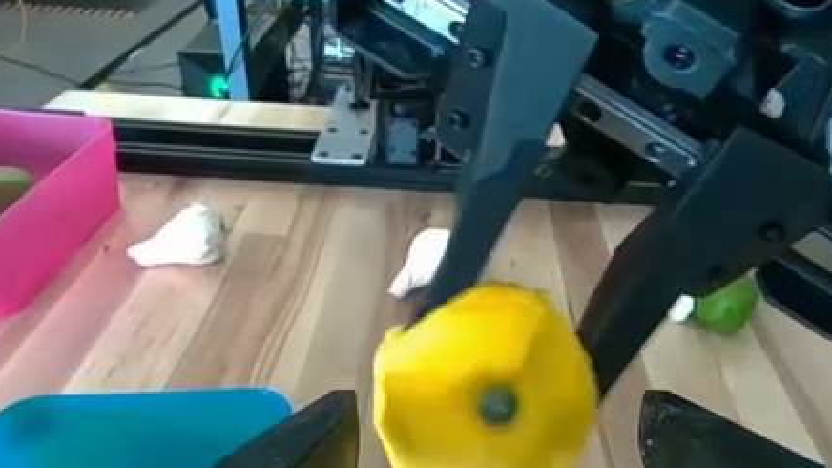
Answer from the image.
Is the teal basket at (79, 459) at a larger or smaller distance from the camera than the yellow lemon at (487, 394)? Say farther or closer.
=> farther
If we want the gripper closer to the teal basket at (79, 459), do we nudge it right or left?
=> left
Getting the teal basket at (79, 459) to the yellow lemon at (487, 394) means moving it which way on screen, right or left?
=> right
Is the robot hand farther left than the green fruit at (724, 308)?
=> yes
If the robot picked up the yellow lemon at (487, 394), which way would it have to carry it in the image to reach the green fruit at (724, 308), down or up?
=> up
Does the teal basket at (79, 459) need to move down or up in the image so that it reaches the green fruit at (724, 308)?
=> up
Is the green fruit at (724, 308) farther from the camera or closer to it than the teal basket at (79, 459)?
=> farther
